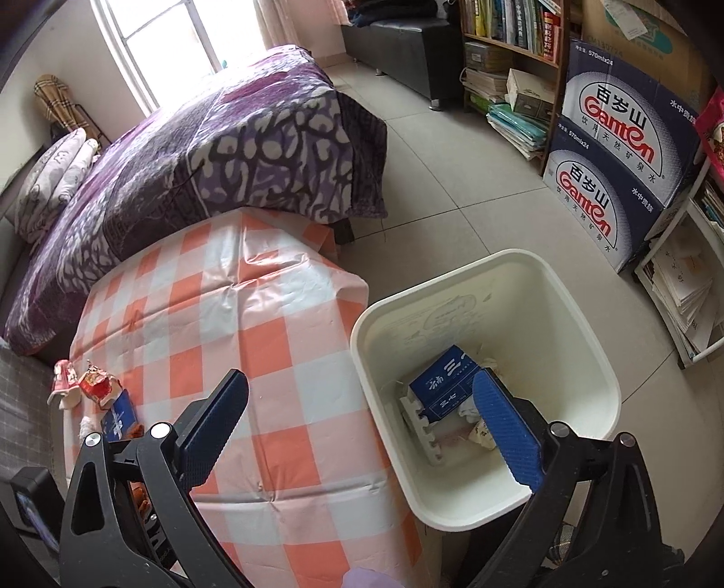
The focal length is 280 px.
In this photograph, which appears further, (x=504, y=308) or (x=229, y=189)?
(x=229, y=189)

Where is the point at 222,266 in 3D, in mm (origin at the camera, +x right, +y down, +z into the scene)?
(-186, -39, 337)

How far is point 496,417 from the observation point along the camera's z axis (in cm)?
8.2

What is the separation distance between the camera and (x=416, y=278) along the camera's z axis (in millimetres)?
581

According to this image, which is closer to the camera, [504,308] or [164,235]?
[504,308]

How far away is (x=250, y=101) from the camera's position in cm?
44.4

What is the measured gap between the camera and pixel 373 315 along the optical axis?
263mm

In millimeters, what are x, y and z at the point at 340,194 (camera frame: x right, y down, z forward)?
(-37, -169, 445)

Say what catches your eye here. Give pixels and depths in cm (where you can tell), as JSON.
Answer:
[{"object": "bin", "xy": [556, 289], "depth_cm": 23.9}, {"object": "bookshelf", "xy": [511, 40]}, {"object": "blue carton", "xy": [446, 380], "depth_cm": 40.5}, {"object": "paper cup", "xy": [482, 434]}, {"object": "purple patterned cover", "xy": [217, 149], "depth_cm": 37.8}]

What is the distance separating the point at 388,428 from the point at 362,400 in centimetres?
3.3

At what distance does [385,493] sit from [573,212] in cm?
79.0

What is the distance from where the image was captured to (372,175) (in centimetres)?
45.6

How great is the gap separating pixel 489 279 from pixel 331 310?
175 millimetres

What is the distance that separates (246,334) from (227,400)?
0.20 m

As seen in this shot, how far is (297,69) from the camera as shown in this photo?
1.714 feet

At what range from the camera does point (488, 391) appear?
9.1cm

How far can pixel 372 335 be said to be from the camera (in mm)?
275
